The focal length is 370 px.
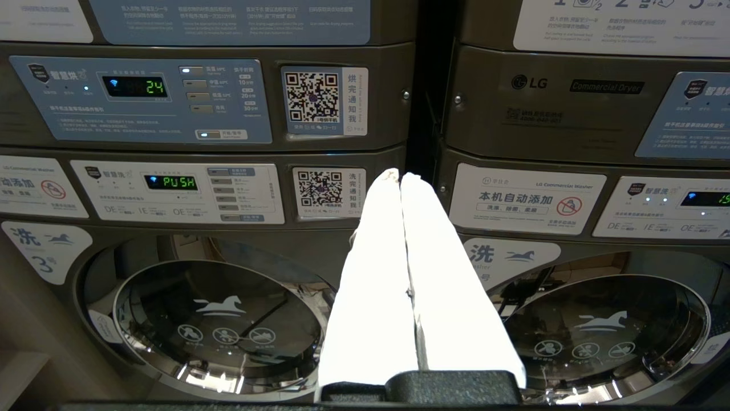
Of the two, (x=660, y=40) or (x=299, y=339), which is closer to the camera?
(x=660, y=40)

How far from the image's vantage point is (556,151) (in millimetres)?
463

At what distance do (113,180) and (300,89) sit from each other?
30.1 centimetres

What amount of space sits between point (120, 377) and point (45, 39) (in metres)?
0.845

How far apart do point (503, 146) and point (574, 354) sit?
0.533 meters

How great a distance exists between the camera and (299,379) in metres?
0.846

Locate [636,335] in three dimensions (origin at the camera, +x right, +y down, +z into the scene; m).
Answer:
(0.525, 0.246, 0.717)

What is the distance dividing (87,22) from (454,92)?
0.407 meters

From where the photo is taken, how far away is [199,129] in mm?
460

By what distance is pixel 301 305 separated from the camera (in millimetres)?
693

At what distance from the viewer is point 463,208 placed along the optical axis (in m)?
0.534

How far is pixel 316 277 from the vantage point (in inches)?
25.32

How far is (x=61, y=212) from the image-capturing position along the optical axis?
566mm

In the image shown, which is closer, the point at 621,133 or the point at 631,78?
the point at 631,78

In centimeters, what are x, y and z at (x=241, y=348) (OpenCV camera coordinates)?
(-26.2, 29.6, 79.0)

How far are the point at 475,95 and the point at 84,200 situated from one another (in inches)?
22.23

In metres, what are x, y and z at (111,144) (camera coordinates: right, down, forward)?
(-0.326, -0.082, 0.478)

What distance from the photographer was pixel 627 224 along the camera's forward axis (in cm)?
52.7

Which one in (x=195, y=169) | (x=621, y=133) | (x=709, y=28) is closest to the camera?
(x=709, y=28)

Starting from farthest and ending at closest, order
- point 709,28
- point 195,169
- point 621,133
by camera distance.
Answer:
point 195,169 → point 621,133 → point 709,28

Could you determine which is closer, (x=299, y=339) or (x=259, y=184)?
(x=259, y=184)

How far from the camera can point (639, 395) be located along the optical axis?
2.699 ft

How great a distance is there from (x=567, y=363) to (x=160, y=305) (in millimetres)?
830
